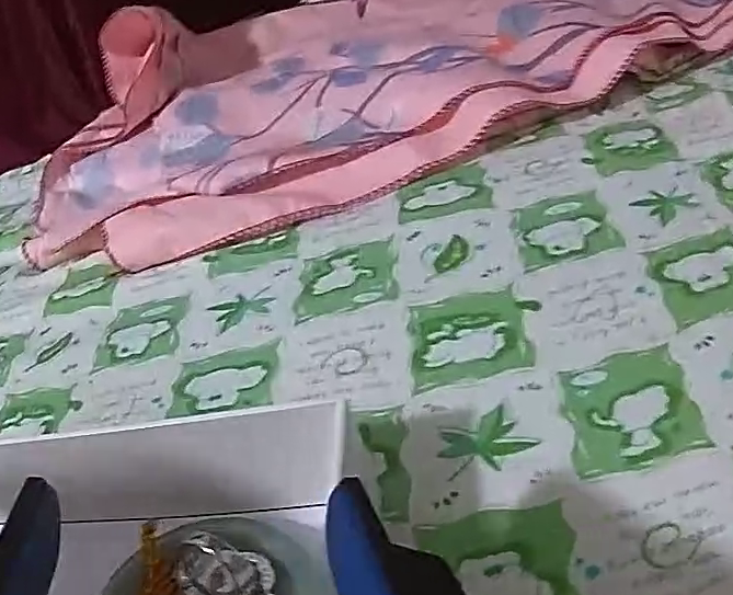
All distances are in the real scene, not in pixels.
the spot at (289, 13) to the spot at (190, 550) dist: 0.536 meters.
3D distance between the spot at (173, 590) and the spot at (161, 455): 0.039 meters.
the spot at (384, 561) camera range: 0.097 meters.
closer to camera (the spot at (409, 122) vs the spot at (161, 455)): The spot at (161, 455).
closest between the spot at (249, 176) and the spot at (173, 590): The spot at (173, 590).
